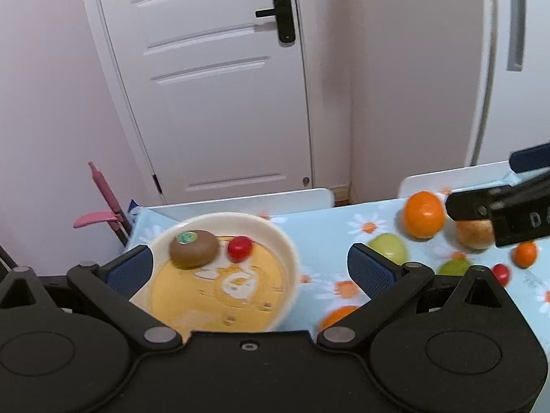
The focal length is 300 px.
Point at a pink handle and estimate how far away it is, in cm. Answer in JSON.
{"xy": [103, 190], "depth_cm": 52.3}
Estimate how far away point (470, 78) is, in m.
0.40
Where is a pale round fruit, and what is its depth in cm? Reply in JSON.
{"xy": [476, 232], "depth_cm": 28.4}
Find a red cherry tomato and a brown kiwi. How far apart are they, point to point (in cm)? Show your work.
Red cherry tomato: at (240, 249), depth ≈ 35.6 cm
Brown kiwi: at (194, 249), depth ≈ 35.2 cm
Difference across the image ≈ 5.5 cm
Depth difference = 35.6 − 35.2 = 0.4 cm
Total distance = √(difference across the image² + depth difference²) = √(5.5² + 0.4²) = 5.5 cm
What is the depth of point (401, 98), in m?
0.72
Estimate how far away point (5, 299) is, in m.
0.06
